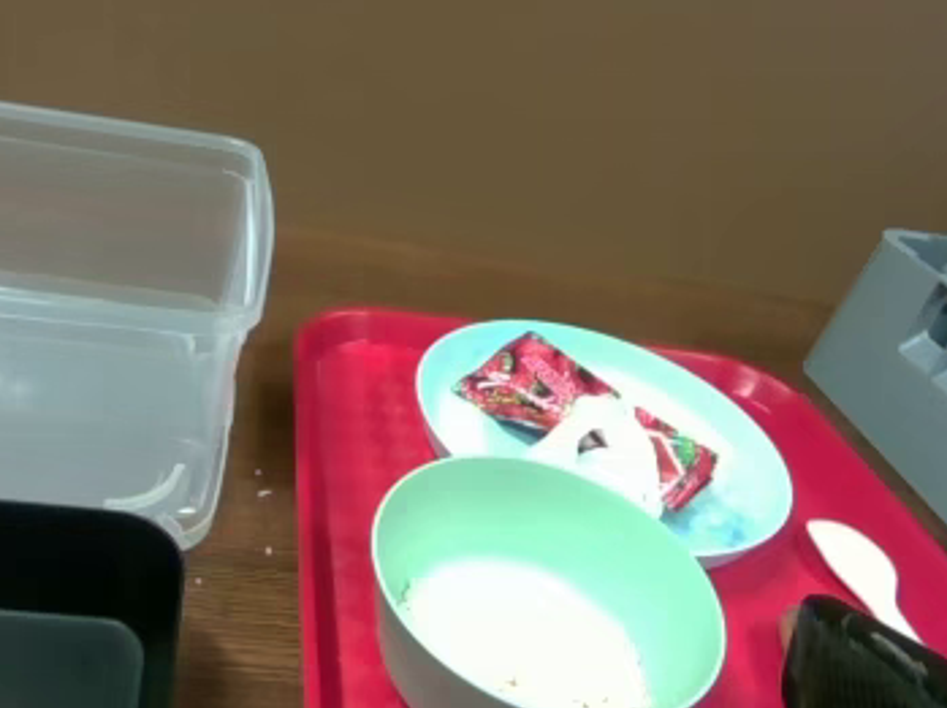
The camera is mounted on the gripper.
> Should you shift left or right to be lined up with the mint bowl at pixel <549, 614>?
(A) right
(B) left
A
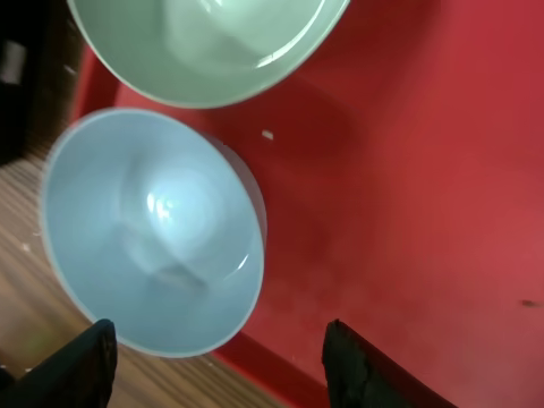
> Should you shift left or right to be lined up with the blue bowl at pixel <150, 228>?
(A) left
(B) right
A
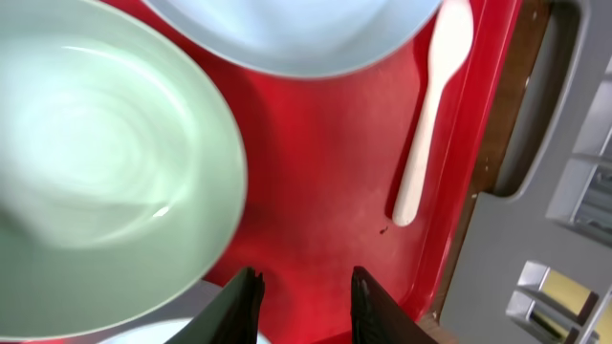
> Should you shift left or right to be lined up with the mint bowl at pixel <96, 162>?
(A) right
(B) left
B
